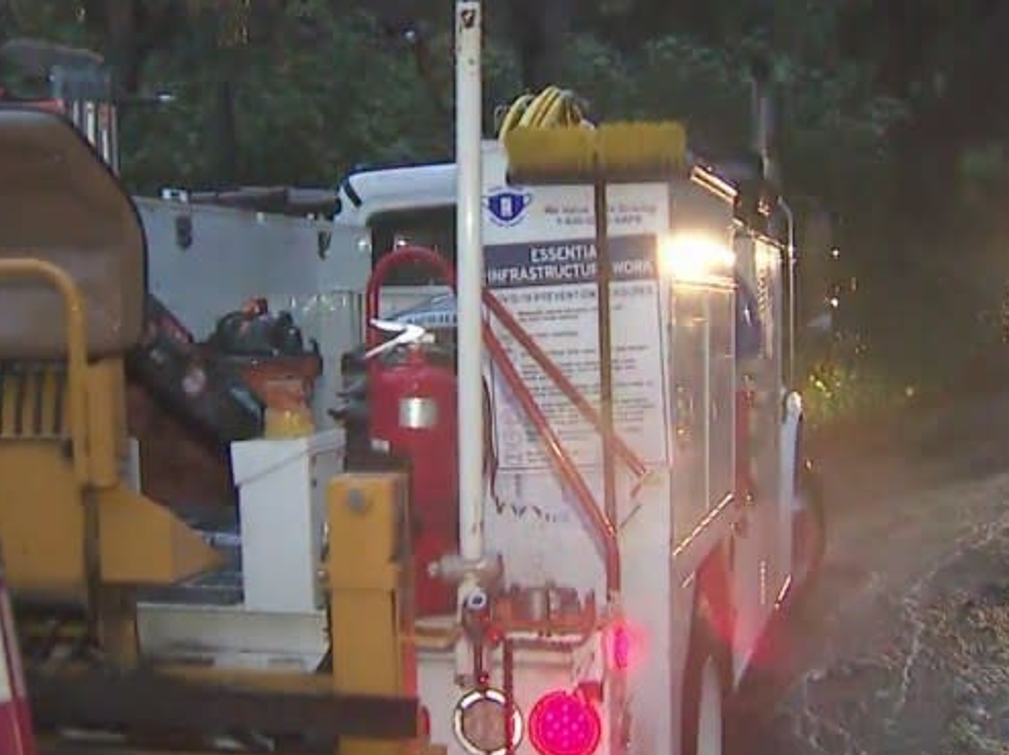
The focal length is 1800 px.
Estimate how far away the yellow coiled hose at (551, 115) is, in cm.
502.7
